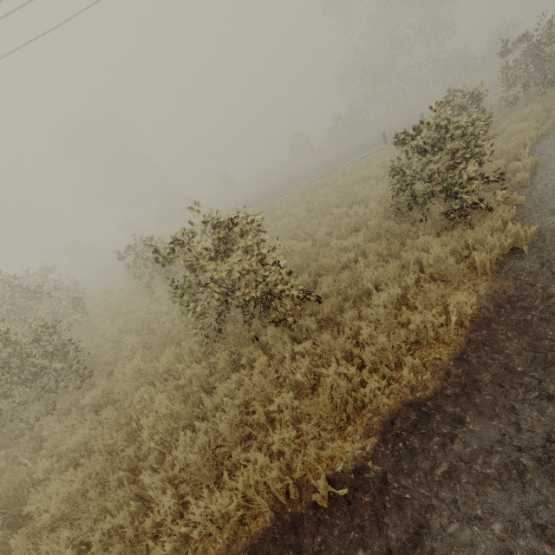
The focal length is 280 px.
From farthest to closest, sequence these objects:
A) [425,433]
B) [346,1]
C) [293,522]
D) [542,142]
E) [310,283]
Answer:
[346,1], [542,142], [310,283], [425,433], [293,522]

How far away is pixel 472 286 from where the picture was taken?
4.89 metres

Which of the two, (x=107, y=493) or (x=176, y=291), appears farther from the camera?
(x=176, y=291)

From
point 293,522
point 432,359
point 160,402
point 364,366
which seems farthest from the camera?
point 160,402

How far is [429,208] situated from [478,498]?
5.96m

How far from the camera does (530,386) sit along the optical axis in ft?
10.6

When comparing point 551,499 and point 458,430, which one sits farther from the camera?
point 458,430

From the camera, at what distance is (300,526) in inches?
119

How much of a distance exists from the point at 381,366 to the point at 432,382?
678 millimetres

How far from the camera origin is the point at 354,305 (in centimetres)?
580

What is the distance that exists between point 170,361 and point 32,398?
4889mm

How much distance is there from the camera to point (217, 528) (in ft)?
10.5

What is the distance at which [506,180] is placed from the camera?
7.67 meters

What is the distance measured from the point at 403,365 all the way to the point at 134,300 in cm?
1138

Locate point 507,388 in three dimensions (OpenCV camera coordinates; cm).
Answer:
(274, 133, 331)

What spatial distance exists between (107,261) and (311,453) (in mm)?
31716

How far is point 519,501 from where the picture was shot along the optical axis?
8.24ft

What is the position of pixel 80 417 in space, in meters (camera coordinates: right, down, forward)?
(-4.47, 3.17, 6.29)

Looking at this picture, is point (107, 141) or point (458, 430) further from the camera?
point (107, 141)

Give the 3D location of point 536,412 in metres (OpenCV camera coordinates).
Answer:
(2.80, 1.46, 3.00)
